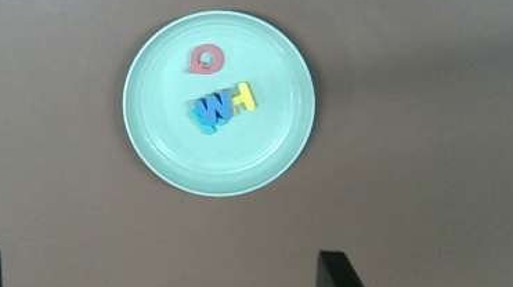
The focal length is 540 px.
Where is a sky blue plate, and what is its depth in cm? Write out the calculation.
Position in the image: (252, 145)
Opposite edges: (123, 103), (314, 103)
Size in pixels = 314 − 123 = 191 px
Actual size ≈ 19.8 cm
Distance = focal length × actual size / size in pixels = 540 × 19.8 / 191 = 56.0 cm
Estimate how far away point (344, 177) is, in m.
0.596
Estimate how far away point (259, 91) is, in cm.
57.4
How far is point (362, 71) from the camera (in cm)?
57.2
